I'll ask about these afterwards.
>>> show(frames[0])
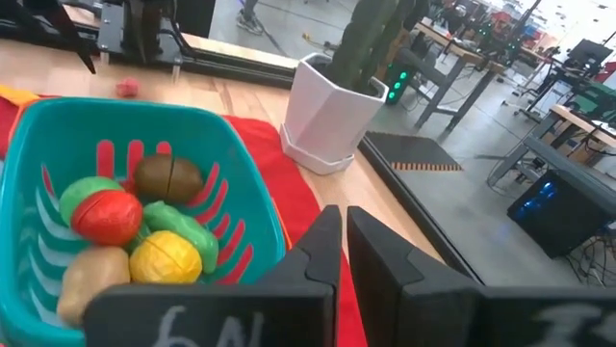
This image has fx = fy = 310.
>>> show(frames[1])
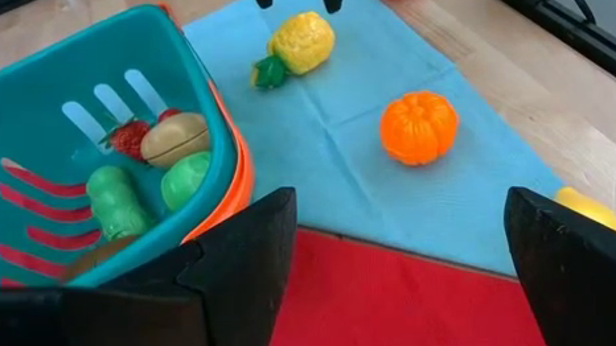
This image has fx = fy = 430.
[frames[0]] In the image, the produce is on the left.
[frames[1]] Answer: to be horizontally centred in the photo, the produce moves left.
